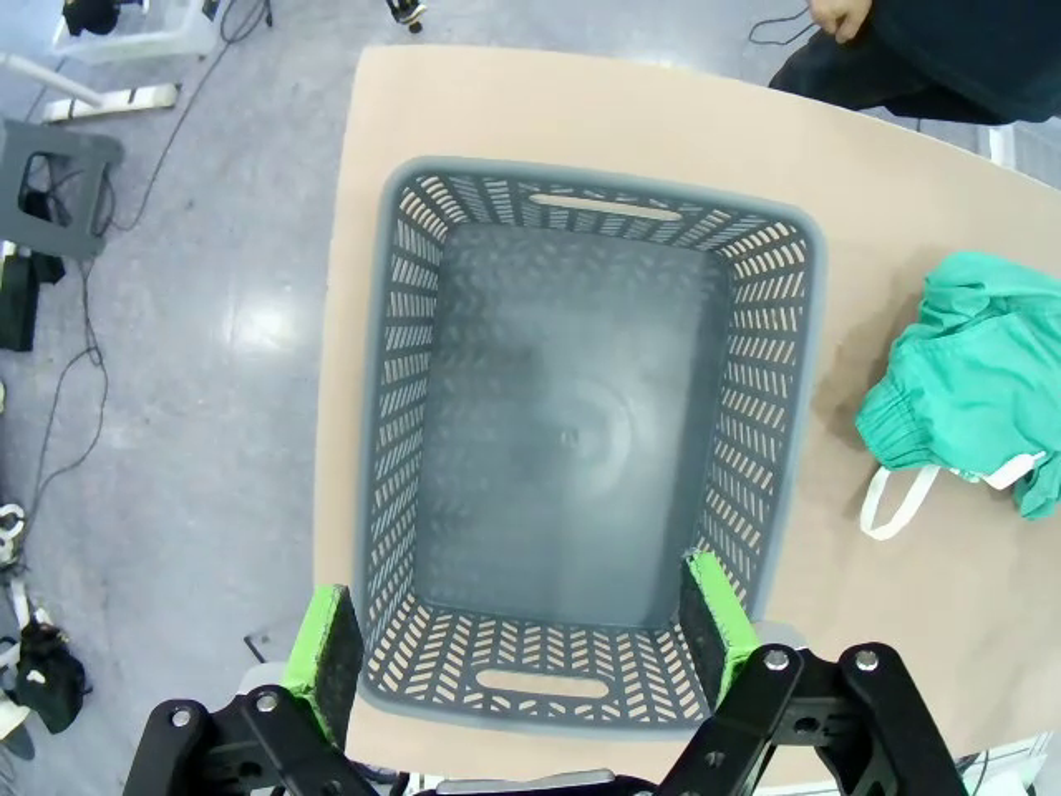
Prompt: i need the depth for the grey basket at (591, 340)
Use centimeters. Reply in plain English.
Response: The camera is separated from the grey basket at (591, 340) by 40.1 cm.

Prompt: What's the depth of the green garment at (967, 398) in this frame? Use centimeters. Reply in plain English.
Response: The green garment at (967, 398) lies at roughly 31.6 cm from the camera.

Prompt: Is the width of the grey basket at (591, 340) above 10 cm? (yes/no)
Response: Yes

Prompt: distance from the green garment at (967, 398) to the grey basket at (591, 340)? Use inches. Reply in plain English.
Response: The distance of the green garment at (967, 398) from the grey basket at (591, 340) is about 10.2 in.

